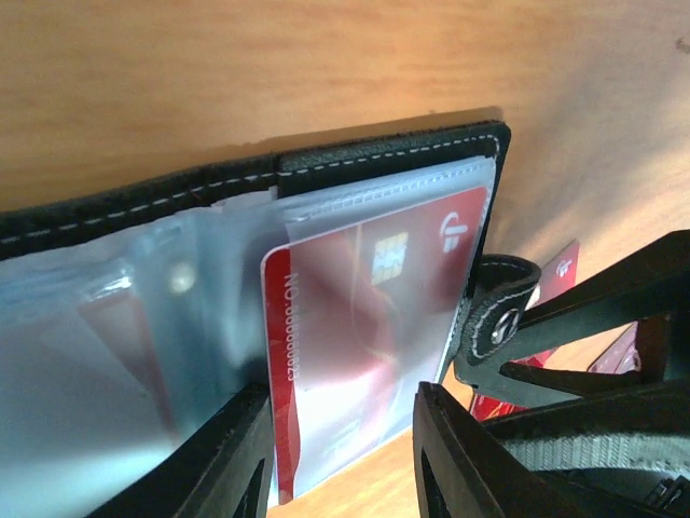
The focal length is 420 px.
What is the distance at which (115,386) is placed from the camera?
66mm

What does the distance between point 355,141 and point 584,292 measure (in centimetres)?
8.6

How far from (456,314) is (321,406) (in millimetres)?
44

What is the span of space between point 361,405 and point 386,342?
2.1 cm

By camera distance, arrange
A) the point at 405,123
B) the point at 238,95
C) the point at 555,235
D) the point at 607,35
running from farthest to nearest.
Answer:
the point at 555,235 → the point at 607,35 → the point at 405,123 → the point at 238,95

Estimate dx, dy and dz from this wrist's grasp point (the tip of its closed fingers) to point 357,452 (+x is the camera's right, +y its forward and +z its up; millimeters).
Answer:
(4, 33, -26)

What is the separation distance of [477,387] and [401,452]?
5.5 centimetres

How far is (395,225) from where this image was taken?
0.263 ft

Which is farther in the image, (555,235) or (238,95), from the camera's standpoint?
(555,235)

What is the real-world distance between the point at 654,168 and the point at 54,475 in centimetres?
21.1

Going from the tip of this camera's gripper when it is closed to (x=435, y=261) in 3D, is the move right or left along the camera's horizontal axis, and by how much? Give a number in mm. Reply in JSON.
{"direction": "right", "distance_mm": 20}

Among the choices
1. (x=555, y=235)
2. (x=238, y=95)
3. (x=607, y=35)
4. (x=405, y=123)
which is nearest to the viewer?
(x=238, y=95)

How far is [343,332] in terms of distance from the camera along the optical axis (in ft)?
0.285

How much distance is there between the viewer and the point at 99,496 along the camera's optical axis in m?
0.077

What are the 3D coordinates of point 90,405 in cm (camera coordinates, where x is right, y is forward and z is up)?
(-3.9, 6.5, -2.3)

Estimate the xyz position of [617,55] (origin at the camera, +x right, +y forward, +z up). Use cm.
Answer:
(7.2, 10.9, 5.2)

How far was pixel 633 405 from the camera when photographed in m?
0.083

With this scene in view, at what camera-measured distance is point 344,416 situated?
0.107 metres

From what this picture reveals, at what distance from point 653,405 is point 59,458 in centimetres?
10.7

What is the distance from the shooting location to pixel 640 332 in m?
0.131

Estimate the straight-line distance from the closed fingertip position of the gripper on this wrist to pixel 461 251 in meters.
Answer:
0.044

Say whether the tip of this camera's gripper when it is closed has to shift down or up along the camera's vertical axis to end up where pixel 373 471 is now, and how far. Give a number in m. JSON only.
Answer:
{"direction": "down", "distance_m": 0.051}

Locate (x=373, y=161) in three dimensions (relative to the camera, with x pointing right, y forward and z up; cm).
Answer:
(0.6, 7.6, 1.7)

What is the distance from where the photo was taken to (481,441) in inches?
2.59

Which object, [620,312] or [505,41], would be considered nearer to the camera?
[505,41]

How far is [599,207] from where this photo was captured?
0.156 metres

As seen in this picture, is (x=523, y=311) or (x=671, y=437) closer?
(x=671, y=437)
